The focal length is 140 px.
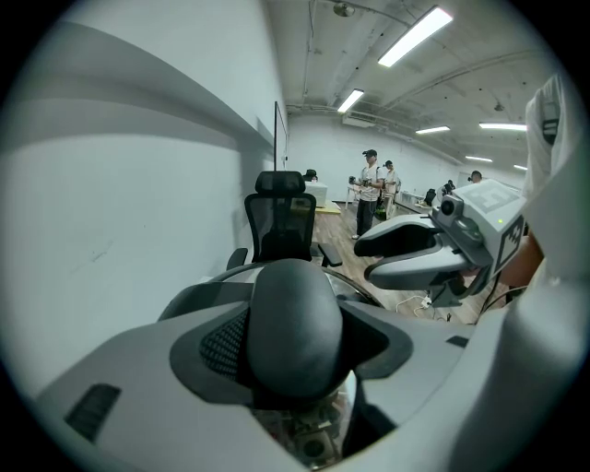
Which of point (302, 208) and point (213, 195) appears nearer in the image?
point (213, 195)

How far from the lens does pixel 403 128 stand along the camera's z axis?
11.508 feet

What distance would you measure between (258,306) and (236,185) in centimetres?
112.1

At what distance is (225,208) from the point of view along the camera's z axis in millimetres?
885

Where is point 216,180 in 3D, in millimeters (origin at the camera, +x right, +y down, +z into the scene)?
(-464, -325, 739)

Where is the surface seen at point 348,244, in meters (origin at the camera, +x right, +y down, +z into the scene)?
(0.973, 0.182, 2.355)

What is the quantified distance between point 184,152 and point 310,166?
4.44 m

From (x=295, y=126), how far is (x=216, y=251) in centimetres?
491.7

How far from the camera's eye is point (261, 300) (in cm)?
9.6

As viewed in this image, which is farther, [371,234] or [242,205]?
[242,205]

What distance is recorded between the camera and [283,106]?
2538mm

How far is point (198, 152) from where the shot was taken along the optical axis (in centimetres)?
54.4

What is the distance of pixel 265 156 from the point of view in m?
1.95

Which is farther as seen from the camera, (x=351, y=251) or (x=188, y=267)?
(x=351, y=251)

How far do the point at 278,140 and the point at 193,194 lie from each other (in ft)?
2.99

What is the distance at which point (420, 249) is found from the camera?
0.14 m

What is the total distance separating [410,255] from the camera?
4.13 inches

